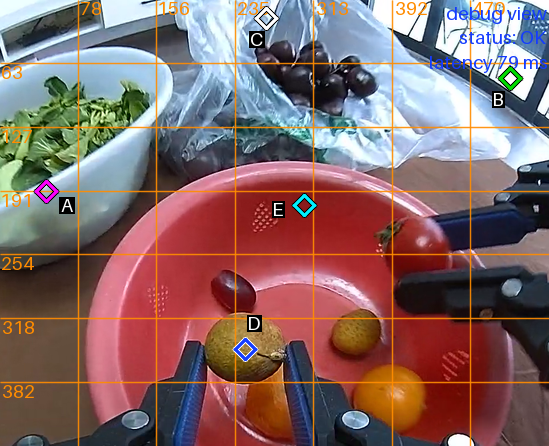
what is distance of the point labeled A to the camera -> Close to 0.144 metres.
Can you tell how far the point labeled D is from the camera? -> 0.106 metres.
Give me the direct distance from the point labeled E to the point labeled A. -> Roughly 0.143 metres in a straight line.
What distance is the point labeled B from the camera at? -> Approximately 1.779 metres.
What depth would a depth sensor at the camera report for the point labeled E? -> Around 0.211 metres.
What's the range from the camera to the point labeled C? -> Its depth is about 0.262 metres.
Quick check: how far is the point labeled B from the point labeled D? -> I get 2.491 metres.
